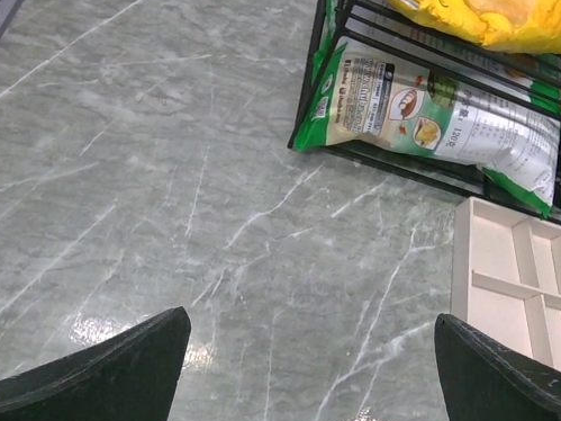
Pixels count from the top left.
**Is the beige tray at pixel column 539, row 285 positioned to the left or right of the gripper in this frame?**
right

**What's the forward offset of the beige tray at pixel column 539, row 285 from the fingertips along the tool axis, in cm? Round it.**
19 cm

